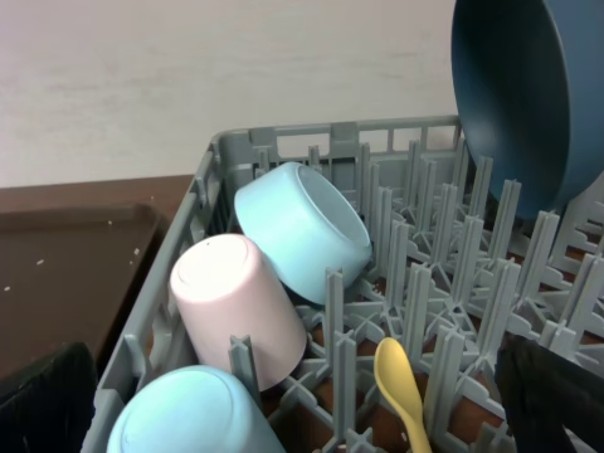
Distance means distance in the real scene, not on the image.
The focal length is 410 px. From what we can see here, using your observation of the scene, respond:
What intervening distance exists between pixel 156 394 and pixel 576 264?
0.365m

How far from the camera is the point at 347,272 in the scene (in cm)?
29.1

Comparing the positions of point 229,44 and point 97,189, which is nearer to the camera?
point 229,44

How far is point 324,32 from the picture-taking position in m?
0.517

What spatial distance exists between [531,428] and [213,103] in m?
0.545

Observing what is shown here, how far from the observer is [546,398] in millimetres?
74

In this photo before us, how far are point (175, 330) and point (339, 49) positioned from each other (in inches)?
16.68

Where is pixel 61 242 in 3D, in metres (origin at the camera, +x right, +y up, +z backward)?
(-0.273, -0.018, -0.451)

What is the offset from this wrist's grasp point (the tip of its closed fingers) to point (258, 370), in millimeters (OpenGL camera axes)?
(-23, -54, -155)

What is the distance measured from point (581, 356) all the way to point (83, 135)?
61.6cm

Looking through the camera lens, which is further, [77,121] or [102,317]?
[77,121]

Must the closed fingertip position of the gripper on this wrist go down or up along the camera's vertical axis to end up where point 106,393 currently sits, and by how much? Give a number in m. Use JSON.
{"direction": "down", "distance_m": 0.037}

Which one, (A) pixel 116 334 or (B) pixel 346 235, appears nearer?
(B) pixel 346 235

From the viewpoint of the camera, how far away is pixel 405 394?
0.242 m

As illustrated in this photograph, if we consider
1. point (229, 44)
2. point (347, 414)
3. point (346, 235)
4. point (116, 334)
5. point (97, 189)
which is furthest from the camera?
point (97, 189)

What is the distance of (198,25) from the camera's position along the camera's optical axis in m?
0.505

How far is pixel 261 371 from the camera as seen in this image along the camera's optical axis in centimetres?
25.1

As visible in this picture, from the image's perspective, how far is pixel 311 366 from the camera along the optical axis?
0.282 meters

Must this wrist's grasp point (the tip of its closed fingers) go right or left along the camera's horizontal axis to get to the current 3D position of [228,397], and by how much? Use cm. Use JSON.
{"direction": "left", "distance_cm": 2.6}

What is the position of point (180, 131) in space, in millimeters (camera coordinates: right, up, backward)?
(-173, 135, -573)

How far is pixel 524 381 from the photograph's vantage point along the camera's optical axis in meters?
0.081

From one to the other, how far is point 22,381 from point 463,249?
0.296 m

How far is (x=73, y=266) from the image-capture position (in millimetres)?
412

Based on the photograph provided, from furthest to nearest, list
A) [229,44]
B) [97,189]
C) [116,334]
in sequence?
1. [97,189]
2. [229,44]
3. [116,334]

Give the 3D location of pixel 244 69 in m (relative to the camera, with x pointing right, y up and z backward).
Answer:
(-0.076, 0.207, -0.534)

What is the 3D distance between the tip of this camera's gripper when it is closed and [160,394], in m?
0.097

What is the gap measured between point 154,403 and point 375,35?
0.503m
